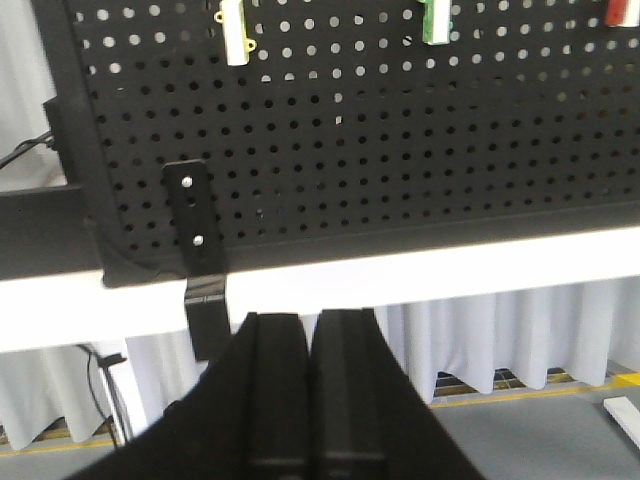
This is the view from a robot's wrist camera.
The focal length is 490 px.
> Given the white table near (451, 265) and pixel (489, 395), return the one closer to the camera. Return JSON.
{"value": "white table near (451, 265)"}
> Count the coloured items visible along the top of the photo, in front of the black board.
Three
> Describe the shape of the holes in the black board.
The holes are small and round.
> How far is the white table near (451, 265) away from pixel (350, 293)? [centimeters] Return JSON.
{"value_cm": 8.5}
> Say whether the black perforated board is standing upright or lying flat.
Standing upright
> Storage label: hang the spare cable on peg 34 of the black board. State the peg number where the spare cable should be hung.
Peg 34
